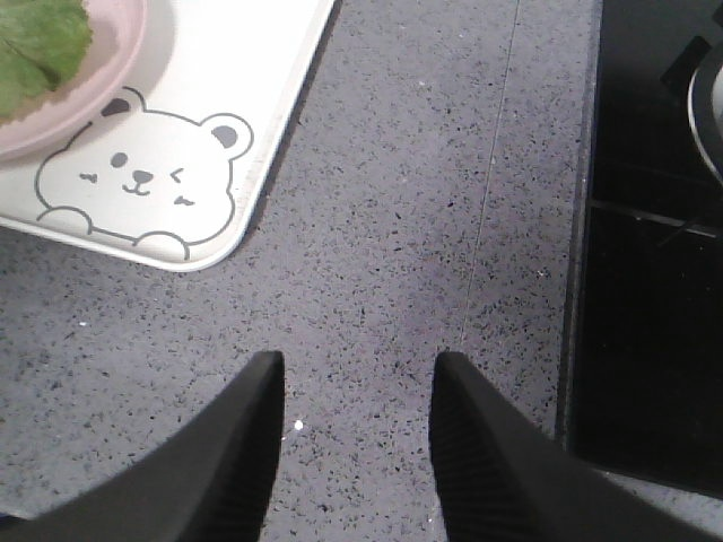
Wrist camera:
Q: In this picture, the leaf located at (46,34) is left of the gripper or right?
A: left
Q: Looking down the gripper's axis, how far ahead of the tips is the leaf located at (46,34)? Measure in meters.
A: 0.251 meters
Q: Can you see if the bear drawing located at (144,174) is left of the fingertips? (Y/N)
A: Y
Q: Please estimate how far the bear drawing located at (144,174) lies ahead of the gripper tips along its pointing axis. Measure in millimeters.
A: 224 millimeters
